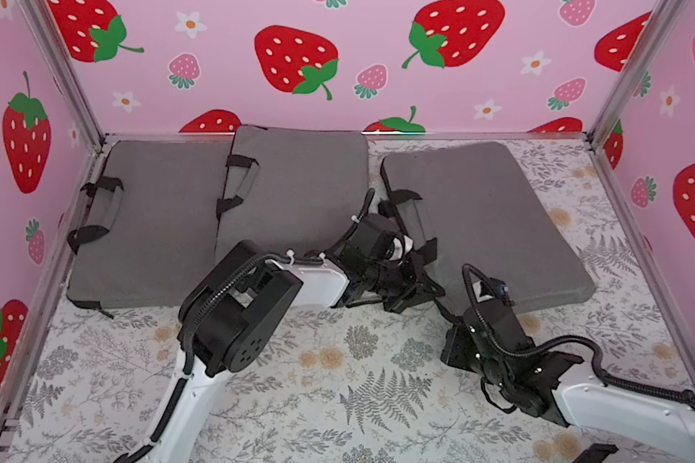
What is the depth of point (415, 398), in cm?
86.1
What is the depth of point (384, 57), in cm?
112.0
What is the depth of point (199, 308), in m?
0.592
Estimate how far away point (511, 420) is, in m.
0.838
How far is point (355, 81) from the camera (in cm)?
116.5
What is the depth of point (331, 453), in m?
0.810
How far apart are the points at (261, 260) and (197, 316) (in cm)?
9.9
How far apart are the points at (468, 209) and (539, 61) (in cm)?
35.7
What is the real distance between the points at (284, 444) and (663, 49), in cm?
103.0
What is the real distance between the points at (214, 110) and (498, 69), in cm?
63.9
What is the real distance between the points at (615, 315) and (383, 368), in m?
0.437
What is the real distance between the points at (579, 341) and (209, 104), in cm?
87.7
